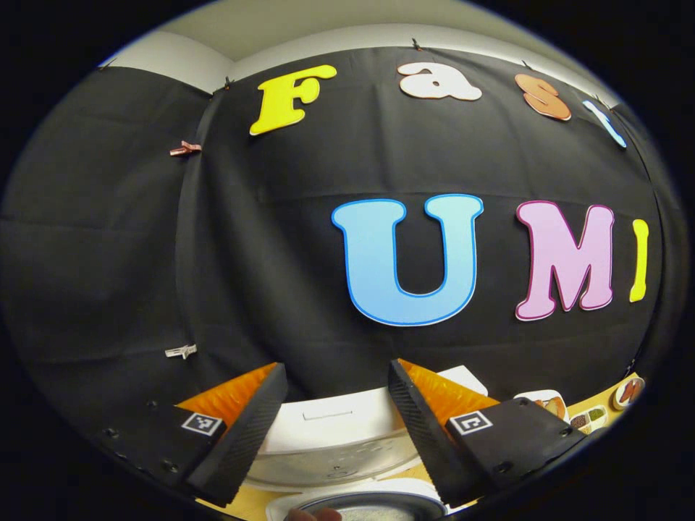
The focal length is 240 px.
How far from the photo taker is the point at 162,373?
44.2 cm

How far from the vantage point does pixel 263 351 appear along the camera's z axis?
0.568 metres

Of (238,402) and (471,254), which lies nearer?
(238,402)

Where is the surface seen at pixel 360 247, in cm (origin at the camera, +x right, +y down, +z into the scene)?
(2.9, -3.1, 50.1)

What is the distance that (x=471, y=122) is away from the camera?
42.2 centimetres

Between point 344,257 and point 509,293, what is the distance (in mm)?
387

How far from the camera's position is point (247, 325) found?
1.888 ft

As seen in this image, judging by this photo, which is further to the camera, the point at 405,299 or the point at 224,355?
the point at 224,355

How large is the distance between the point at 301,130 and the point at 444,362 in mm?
759

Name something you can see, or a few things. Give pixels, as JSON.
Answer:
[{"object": "white rice cooker", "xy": [334, 442]}]

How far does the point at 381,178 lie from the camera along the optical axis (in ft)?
1.599

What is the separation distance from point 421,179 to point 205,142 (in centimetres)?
73.6

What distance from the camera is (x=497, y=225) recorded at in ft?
1.384

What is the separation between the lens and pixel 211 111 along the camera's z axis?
59.9 centimetres

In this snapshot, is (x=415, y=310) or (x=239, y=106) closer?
(x=415, y=310)

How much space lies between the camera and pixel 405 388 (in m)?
0.107

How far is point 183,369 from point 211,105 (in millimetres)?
1100

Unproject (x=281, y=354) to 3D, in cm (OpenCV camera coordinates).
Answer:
(-17.4, 28.6, 55.2)
